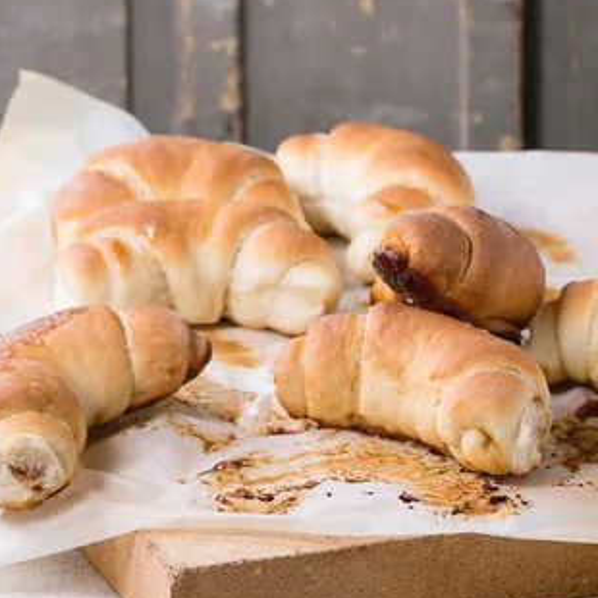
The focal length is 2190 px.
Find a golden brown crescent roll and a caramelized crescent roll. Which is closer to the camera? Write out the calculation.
Golden brown crescent roll: pixel (203, 263), depth ≈ 90.1 cm
Caramelized crescent roll: pixel (419, 384), depth ≈ 73.1 cm
Compare the depths: 73.1 < 90.1
Closer to the camera: caramelized crescent roll
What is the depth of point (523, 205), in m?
1.110
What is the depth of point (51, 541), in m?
0.687
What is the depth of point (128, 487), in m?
0.710
